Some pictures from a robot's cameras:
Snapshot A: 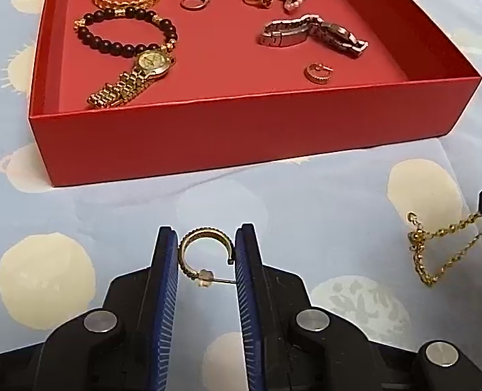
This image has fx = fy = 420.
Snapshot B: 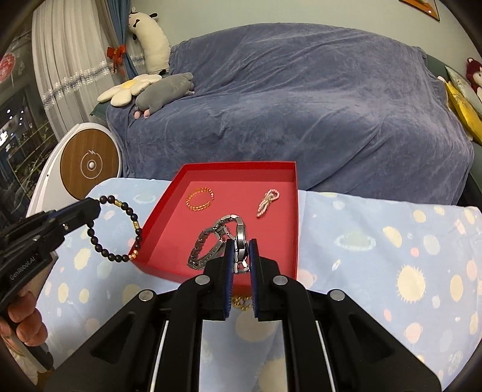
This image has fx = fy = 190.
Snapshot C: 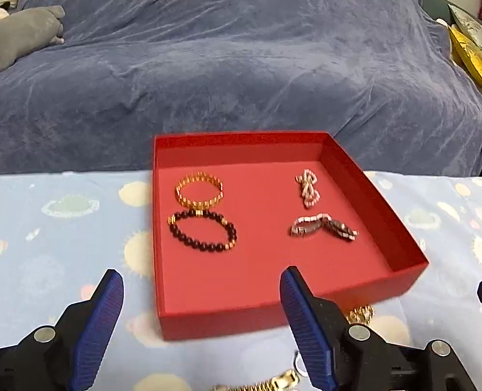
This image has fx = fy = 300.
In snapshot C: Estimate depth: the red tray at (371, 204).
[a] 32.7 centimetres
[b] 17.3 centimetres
[a]
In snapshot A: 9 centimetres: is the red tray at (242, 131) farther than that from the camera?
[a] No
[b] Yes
[b]
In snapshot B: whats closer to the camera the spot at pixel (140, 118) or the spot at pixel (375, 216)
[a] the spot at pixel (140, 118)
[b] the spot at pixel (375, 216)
[b]
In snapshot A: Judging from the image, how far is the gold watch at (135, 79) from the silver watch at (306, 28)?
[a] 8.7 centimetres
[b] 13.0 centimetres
[b]
